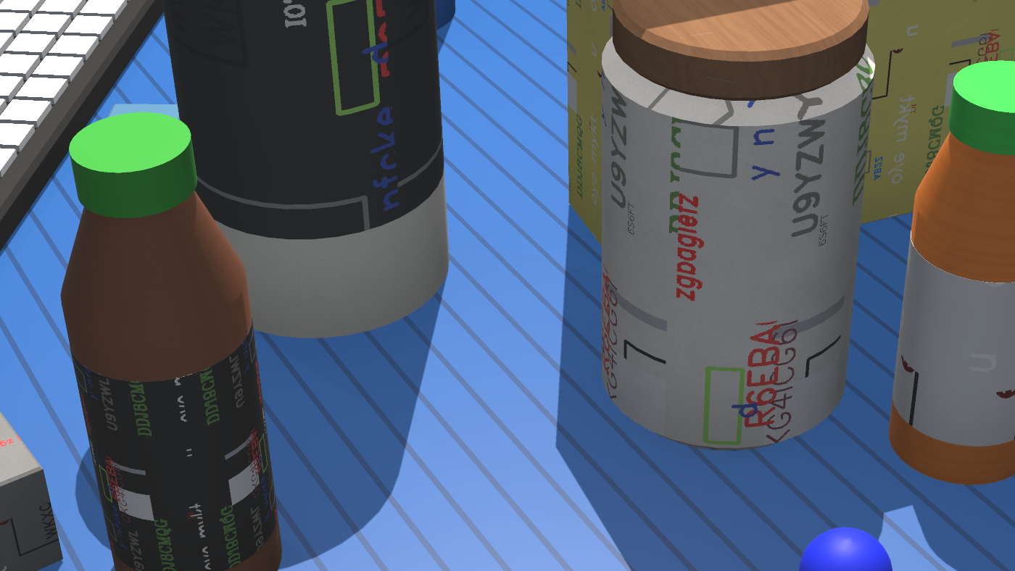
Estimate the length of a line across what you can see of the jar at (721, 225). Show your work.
Actual size ≈ 7.6 cm
Opposite edges: (602, 225), (860, 225)
Size in the image = 860 − 602 = 258 px
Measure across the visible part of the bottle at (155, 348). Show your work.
Actual size ≈ 4.7 cm
Opposite edges: (73, 360), (254, 334)
Size in the image = √((254 − 73)² + (360 − 334)²) = 183 px
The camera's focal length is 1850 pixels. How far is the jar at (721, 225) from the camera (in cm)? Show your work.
Depth = focal length × actual size / size in the image = 1850 × 7.6 / 258 = 54.5 cm
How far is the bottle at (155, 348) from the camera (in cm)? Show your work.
Depth = focal length × actual size / size in the image = 1850 × 4.7 / 183 = 47.5 cm
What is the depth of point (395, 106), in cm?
59.1
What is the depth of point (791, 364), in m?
0.549
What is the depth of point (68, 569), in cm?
53.5
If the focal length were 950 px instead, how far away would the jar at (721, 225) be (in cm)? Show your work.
Depth = focal length × actual size / size in the image = 950 × 7.6 / 258 = 28.0 cm
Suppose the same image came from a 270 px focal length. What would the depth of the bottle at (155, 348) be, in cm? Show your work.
Depth = focal length × actual size / size in the image = 270 × 4.7 / 183 = 6.9 cm
